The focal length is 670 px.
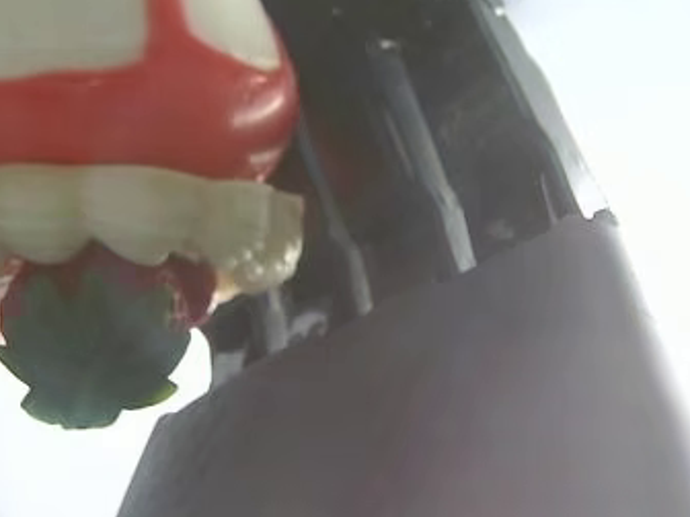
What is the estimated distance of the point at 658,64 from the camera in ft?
0.814

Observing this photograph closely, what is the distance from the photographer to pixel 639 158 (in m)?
0.269

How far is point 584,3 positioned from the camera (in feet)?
0.859

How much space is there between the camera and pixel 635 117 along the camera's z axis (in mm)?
263
